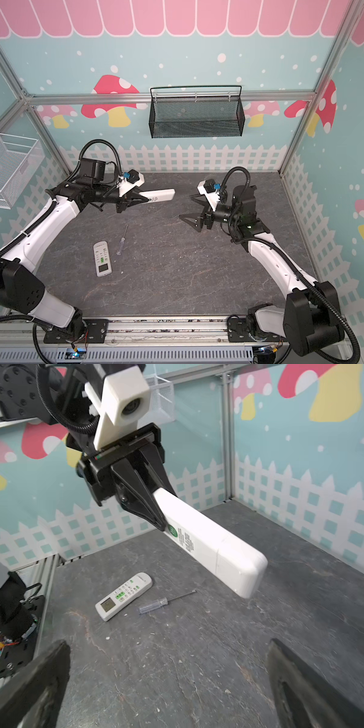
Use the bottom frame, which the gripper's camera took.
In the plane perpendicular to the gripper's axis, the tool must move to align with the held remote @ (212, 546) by 0.04 metres right and 0.00 metres up.
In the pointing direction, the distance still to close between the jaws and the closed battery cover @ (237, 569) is 0.07 metres.
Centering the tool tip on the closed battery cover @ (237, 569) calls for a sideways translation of 0.06 metres right.
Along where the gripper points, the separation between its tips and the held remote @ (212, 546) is 0.09 metres.
